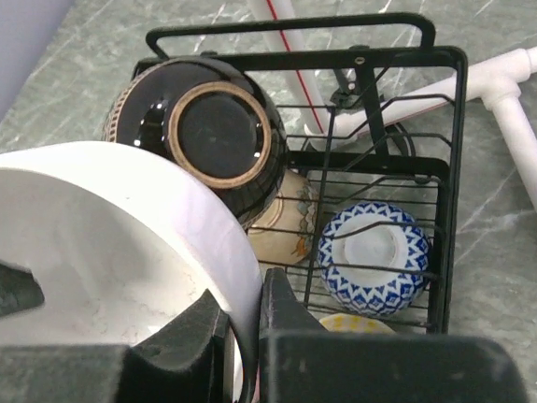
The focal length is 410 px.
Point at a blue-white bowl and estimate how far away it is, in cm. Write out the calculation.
Pixel: (374, 292)
Edges: (370, 315), (376, 202)
Size in pixels = sqrt((376 - 370)**2 + (315 - 202)**2) = 113 px
True size ~ 10.9 cm
Distance from the camera = focal length * true size / size in pixels = 410 * 10.9 / 113 = 39.5 cm
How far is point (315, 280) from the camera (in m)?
0.45
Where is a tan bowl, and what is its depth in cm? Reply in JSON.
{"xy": [281, 248], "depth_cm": 40.8}
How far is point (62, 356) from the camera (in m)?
0.03
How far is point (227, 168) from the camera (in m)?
0.21
